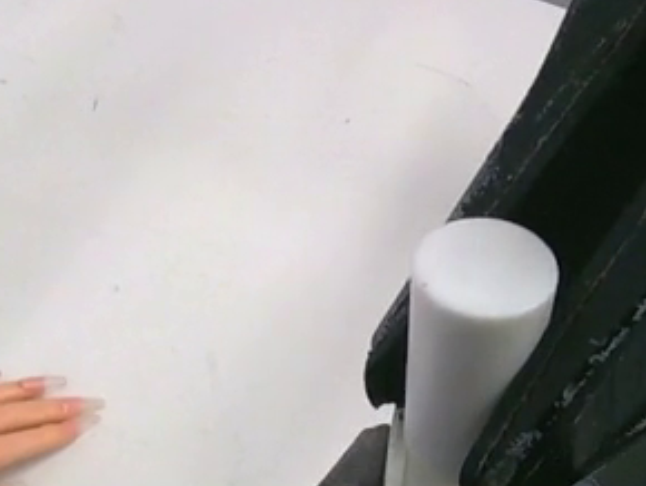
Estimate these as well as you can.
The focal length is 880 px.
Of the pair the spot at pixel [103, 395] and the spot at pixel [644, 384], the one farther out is the spot at pixel [103, 395].
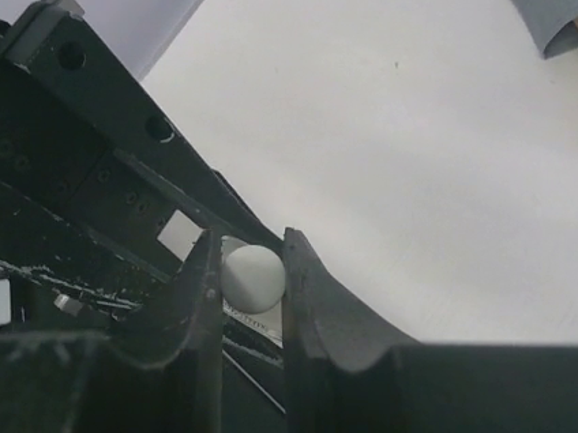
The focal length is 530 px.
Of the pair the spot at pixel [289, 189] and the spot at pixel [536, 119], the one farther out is the spot at pixel [289, 189].
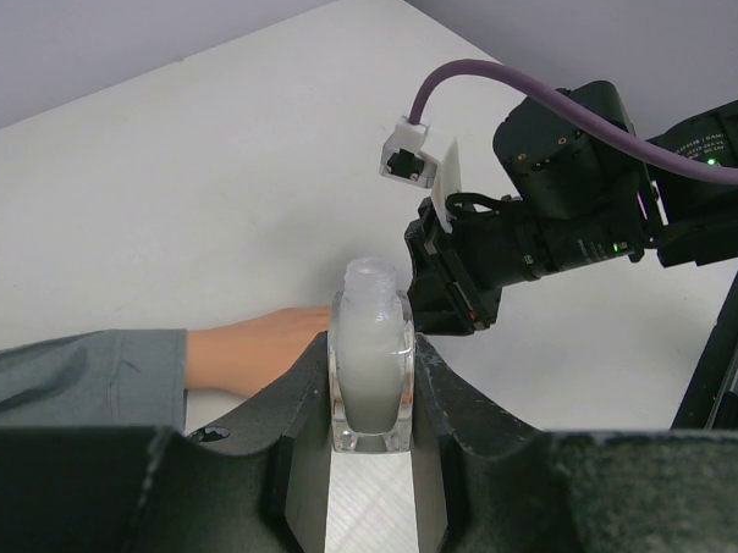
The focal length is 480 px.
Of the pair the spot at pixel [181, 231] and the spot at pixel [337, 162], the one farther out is the spot at pixel [337, 162].
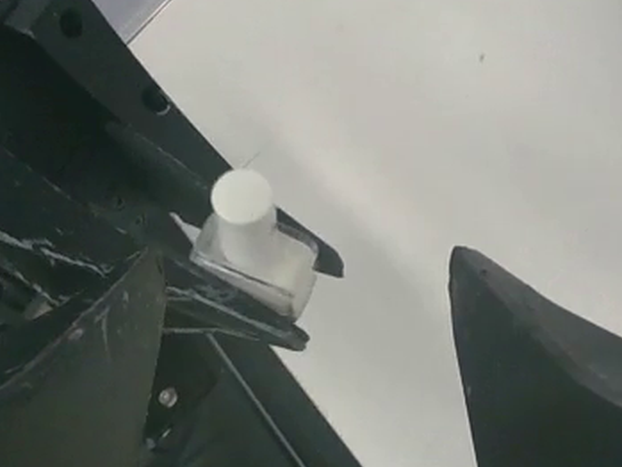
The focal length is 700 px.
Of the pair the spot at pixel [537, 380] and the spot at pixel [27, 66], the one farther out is the spot at pixel [27, 66].
